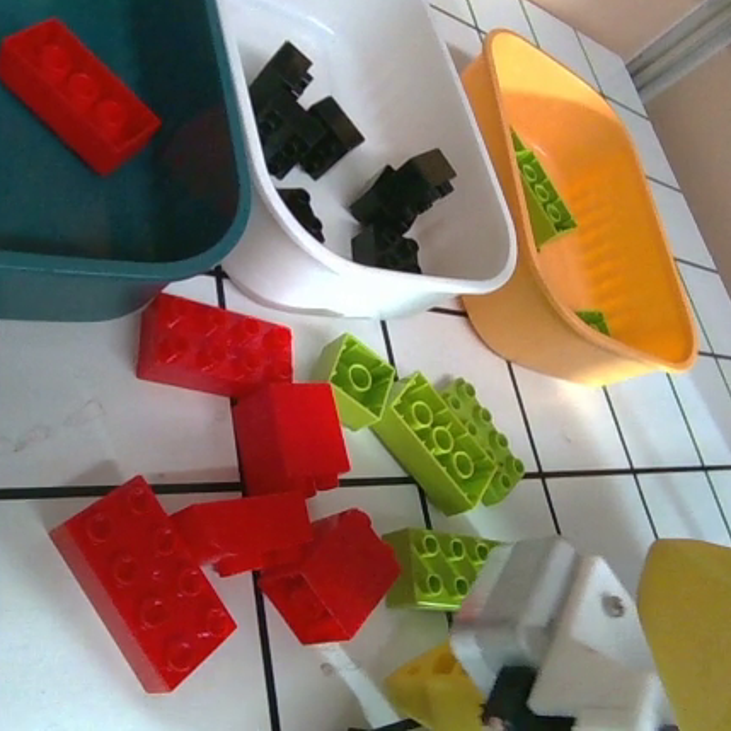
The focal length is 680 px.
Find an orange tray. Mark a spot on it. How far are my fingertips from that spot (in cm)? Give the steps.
Where the fingertips would meet: pixel (305, 571), depth ≈ 9.4 cm
Orange tray: pixel (610, 266), depth ≈ 49.2 cm
Forward = object depth - fingertip depth = 49.2 - 9.4 = 39.8 cm
Right of the fingertips ≈ 23.0 cm
Down from the fingertips ≈ -7.8 cm
Total distance = √(forward² + right² + down²) = √(39.8² + 23.0² + (-7.8)²) = 46.6 cm
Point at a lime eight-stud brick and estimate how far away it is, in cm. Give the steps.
Location: (459, 394)
Opposite edges: (462, 378), (507, 494)
Size in the image = √((507 - 462)² + (494 - 378)²) = 124 px
Physical size ≈ 6.4 cm
Distance from the camera = focal length × physical size / size in the image = 680 × 6.4 / 124 = 35.1 cm
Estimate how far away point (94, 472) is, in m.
0.246
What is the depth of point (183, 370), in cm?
26.6
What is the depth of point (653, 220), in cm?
47.6
